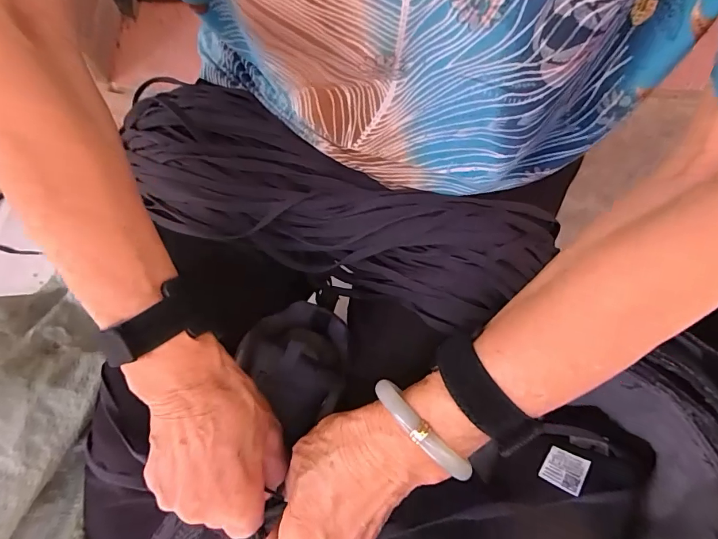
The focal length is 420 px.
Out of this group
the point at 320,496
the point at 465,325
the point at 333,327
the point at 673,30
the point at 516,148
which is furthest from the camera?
the point at 333,327

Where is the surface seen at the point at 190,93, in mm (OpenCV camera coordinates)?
(-141, -147, 347)

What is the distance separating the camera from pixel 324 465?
0.230m

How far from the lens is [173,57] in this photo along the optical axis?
2.626ft

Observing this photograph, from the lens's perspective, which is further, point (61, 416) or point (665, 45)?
point (61, 416)

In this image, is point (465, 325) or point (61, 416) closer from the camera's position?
point (465, 325)

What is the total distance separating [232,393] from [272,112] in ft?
0.705

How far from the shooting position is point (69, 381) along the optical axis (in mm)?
472

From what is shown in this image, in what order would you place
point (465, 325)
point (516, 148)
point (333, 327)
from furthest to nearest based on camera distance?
1. point (333, 327)
2. point (465, 325)
3. point (516, 148)

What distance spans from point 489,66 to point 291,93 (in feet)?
0.472

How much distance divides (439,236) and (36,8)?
258 millimetres

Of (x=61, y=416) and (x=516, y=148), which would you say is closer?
(x=516, y=148)

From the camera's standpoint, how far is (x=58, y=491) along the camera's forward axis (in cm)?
46.3

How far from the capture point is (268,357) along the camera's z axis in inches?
12.70

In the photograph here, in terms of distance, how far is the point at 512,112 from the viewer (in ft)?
0.766

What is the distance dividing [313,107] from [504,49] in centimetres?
14.0

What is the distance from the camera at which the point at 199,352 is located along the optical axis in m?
0.232

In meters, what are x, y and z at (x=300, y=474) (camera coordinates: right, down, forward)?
(-0.034, 0.119, 0.241)

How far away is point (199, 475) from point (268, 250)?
169 millimetres

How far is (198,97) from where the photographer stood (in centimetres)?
34.1

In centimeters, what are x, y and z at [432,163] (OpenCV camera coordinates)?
(5.3, -7.6, 30.0)

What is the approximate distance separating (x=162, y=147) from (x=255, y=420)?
0.716 feet

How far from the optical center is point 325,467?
23.0cm
